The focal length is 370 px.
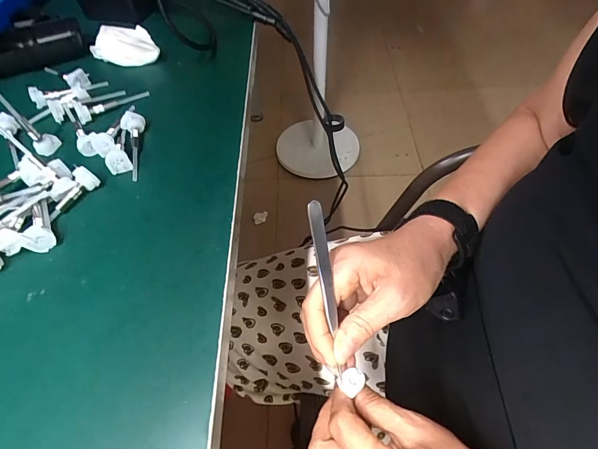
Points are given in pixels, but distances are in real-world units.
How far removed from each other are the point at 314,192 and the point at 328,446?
3.094 ft

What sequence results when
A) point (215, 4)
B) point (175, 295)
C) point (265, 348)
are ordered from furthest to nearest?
1. point (265, 348)
2. point (215, 4)
3. point (175, 295)

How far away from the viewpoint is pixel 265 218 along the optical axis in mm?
1096

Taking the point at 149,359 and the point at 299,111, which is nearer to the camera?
the point at 149,359

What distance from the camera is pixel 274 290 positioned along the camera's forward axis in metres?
0.489

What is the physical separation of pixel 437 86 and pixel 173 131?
1.364 m

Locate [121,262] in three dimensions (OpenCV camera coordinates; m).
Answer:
(-0.118, 0.025, 0.246)

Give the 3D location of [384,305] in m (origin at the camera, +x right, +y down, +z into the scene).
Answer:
(0.058, 0.055, 0.253)

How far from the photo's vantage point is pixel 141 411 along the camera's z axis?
0.189 m

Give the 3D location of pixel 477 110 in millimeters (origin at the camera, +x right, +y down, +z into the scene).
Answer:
(695, -442, 1443)

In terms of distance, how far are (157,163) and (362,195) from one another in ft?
3.144

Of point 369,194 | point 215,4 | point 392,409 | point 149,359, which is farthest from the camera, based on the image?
point 369,194

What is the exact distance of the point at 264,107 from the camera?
1.431m

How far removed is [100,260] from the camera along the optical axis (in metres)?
0.248

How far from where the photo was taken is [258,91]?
1.313 metres

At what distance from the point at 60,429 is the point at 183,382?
0.202ft

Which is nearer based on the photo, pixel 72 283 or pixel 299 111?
pixel 72 283

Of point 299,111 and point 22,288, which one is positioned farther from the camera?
point 299,111

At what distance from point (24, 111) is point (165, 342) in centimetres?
27.8

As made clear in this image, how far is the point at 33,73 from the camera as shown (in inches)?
14.90

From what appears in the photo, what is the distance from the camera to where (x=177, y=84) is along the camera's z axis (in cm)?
37.1

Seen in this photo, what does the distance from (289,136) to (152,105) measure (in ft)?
2.878

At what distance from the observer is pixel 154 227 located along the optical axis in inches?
10.23
